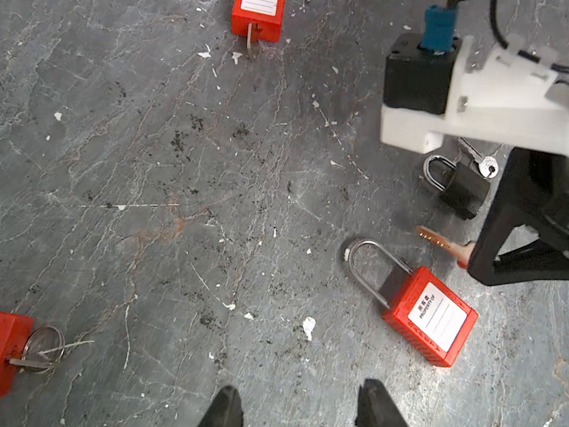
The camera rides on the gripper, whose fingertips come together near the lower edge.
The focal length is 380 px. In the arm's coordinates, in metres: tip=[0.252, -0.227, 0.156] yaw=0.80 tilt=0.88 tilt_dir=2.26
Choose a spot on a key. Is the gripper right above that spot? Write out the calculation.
Key: at (435, 238)
Where the gripper would land: (264, 388)
Error right in the picture ≈ 0.119 m
Error up in the picture ≈ 0.089 m
Picture right, in the arm's axes = (cos(yaw), sin(yaw)) = (cos(0.80), sin(0.80)) = (0.697, 0.717)
Picture up, in the arm's axes = (-sin(yaw), cos(yaw)) = (-0.717, 0.697)
Move = error right * picture right + error up * picture up = 0.119 * (0.697, 0.717) + 0.089 * (-0.717, 0.697) = (0.019, 0.147) m
New position = tip + move = (0.252, -0.227) + (0.019, 0.147) = (0.271, -0.080) m
Length of the move = sqrt(0.019^2 + 0.147^2) = 0.148 m
Lined up (within 0.02 m)? 0.148 >= 0.02, so no
